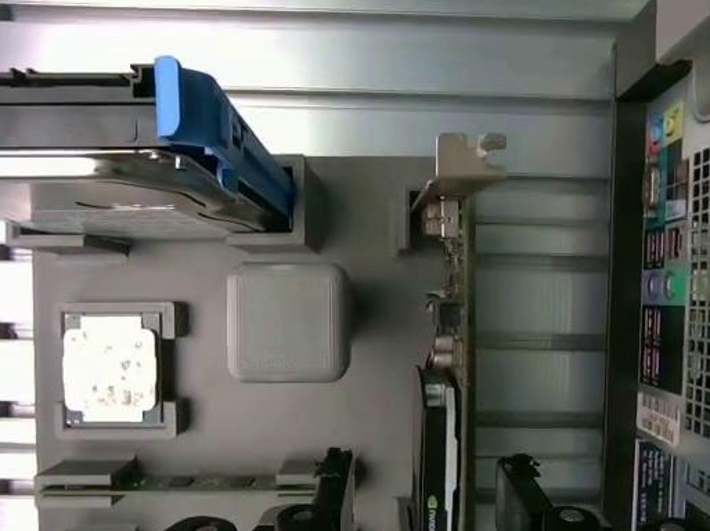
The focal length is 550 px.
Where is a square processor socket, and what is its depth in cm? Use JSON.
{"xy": [116, 360], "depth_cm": 25.2}
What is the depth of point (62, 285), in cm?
26.6
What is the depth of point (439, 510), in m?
0.195
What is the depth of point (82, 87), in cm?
11.7
